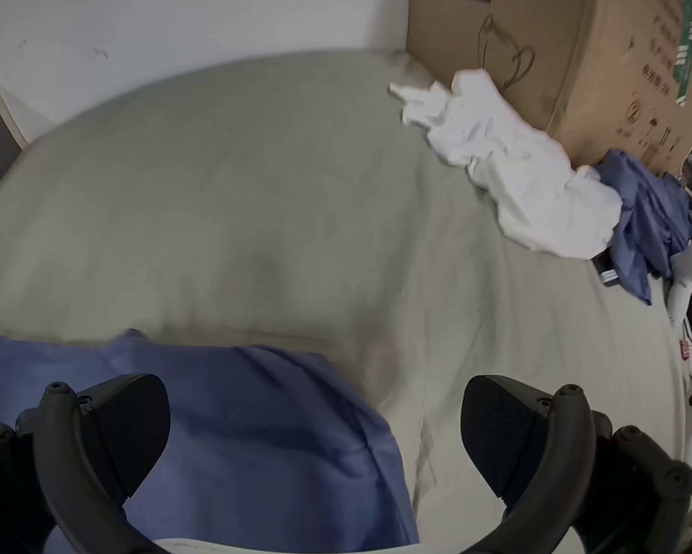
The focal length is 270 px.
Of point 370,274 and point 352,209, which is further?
point 352,209

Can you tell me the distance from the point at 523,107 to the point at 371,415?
0.40 metres

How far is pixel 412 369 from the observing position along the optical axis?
162 millimetres

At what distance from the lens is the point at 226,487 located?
11.3 cm

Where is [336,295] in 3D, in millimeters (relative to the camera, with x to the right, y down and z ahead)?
(-6, 13, 187)

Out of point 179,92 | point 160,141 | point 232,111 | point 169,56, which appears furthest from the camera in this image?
point 169,56

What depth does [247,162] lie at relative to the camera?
0.27 m

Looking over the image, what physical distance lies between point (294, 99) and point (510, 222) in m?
0.35

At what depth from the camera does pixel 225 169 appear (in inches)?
10.19

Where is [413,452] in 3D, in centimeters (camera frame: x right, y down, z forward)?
(4.2, 10.2, 13.6)

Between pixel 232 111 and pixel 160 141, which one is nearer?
pixel 160 141

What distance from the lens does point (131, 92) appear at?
493 mm

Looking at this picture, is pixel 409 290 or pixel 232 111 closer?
pixel 409 290

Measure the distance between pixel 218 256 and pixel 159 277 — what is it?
5.5 centimetres

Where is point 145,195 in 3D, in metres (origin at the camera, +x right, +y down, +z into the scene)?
(-0.222, -0.088, 0.237)

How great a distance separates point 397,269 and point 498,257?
0.09 meters

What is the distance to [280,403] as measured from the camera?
0.478ft

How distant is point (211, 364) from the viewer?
0.497 ft

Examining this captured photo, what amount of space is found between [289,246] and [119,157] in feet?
1.12

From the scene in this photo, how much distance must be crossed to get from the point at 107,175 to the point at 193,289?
27.6 cm

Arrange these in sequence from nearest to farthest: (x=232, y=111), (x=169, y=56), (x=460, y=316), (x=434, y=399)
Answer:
(x=434, y=399) < (x=460, y=316) < (x=232, y=111) < (x=169, y=56)

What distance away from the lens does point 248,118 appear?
1.067ft

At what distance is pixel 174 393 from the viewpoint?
13.8 centimetres
